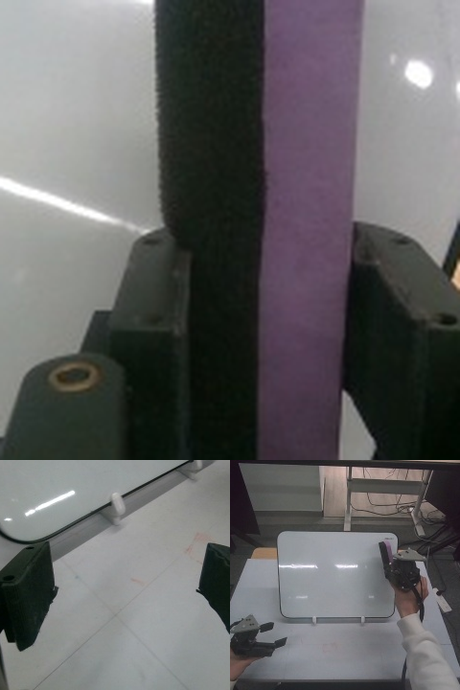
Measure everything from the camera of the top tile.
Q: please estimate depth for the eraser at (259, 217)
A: Estimated at 9.3 cm.
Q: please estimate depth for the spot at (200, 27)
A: Estimated at 8.8 cm.
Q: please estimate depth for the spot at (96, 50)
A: Estimated at 15.8 cm.
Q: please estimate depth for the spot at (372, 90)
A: Estimated at 15.2 cm.
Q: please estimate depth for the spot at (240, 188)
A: Estimated at 9.3 cm.
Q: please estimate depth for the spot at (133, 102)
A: Estimated at 15.8 cm.
